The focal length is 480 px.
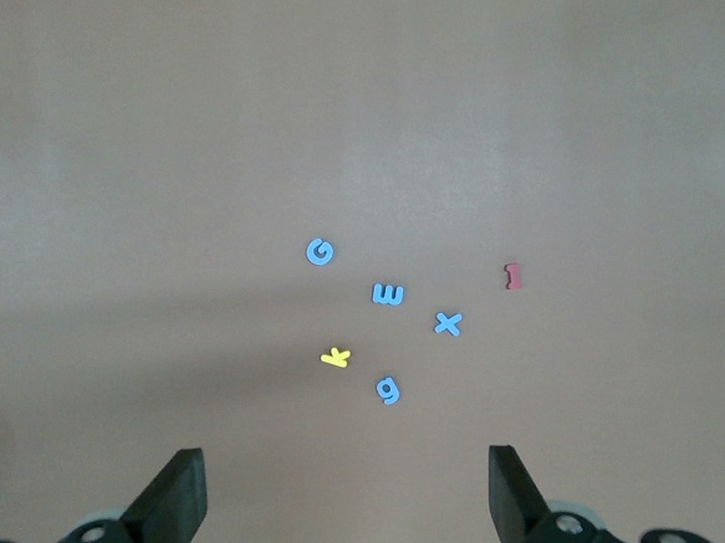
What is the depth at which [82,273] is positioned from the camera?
590 millimetres

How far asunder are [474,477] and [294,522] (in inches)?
9.69

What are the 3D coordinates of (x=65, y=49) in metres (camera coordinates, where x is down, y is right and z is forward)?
(-0.255, -0.340, 0.562)

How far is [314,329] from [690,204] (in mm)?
506

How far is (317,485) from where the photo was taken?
0.626m

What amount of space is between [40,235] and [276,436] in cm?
37.6

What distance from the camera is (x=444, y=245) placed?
1.958ft

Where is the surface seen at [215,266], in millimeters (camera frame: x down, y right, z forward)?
(-6, -178, 593)

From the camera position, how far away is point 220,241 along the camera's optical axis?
59.0cm

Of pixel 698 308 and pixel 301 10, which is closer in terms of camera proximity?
pixel 301 10

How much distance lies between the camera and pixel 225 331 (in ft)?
1.976

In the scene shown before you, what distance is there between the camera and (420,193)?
1.932 ft

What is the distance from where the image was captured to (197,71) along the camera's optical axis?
0.568 metres

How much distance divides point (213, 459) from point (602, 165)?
61.8 cm

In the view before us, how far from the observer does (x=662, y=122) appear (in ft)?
1.919

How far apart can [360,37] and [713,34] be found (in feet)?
1.423

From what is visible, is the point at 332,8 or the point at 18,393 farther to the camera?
the point at 18,393

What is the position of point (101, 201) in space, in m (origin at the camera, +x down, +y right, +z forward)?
(-0.083, -0.310, 0.581)

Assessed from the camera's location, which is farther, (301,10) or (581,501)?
(581,501)

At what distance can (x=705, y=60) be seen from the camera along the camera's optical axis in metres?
0.578

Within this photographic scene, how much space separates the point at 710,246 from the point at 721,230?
0.081ft
